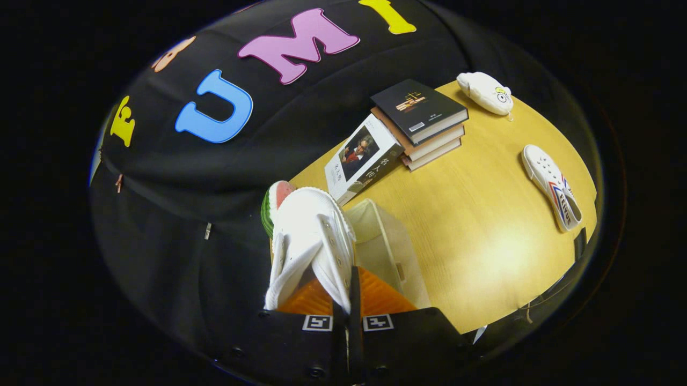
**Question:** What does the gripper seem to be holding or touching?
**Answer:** A white shoe

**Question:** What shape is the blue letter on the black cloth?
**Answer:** It is a U shape, with two upright arms joined by a curve at the bottom.

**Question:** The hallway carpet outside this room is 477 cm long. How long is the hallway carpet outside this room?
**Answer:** The hallway carpet is 477 cm long.

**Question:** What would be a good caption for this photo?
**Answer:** Gripper at work beside books and colorful letters

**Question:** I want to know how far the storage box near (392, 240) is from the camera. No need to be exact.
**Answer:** 24 centimetres

